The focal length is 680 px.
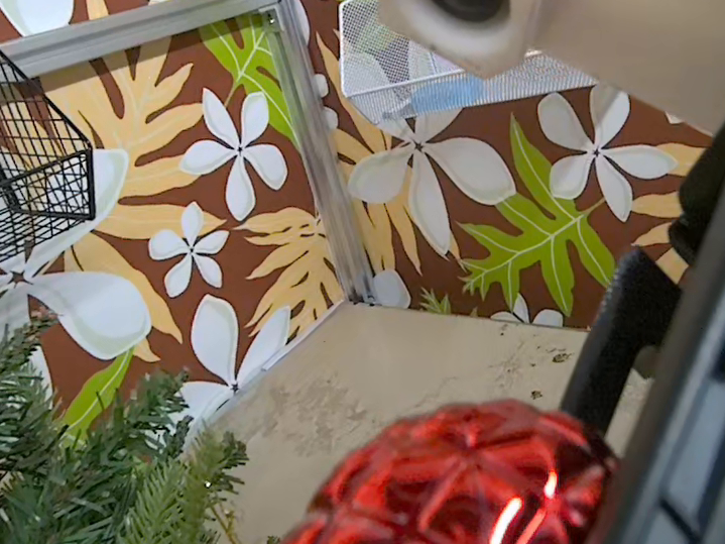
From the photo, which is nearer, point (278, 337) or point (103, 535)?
point (103, 535)

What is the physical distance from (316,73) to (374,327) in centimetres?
31.1

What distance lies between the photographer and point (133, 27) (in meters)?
0.712

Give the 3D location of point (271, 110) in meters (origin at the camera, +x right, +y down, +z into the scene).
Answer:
(-0.105, -0.189, 0.872)

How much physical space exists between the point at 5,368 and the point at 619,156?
1.896 feet

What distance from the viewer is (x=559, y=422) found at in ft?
0.271

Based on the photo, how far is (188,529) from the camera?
0.234m

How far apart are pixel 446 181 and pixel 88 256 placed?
1.281 ft

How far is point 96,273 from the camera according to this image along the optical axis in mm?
724

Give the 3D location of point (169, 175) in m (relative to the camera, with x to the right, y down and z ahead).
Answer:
(-0.197, -0.099, 0.773)

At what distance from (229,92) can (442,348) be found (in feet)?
1.220

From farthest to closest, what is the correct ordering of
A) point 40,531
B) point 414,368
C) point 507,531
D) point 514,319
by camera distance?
point 514,319
point 414,368
point 40,531
point 507,531

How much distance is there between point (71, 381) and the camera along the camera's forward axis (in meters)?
0.714

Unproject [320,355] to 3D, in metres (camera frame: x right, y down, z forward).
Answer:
(-0.043, 0.093, 0.839)

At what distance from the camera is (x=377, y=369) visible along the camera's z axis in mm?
772

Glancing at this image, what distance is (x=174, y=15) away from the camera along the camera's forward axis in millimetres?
744

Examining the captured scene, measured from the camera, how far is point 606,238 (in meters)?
0.714

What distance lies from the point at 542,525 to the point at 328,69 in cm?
83.8

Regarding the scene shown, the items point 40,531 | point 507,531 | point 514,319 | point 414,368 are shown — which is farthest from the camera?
point 514,319

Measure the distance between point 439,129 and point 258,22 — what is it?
25.2 centimetres

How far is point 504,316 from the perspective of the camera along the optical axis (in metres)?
0.866

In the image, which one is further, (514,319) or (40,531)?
(514,319)
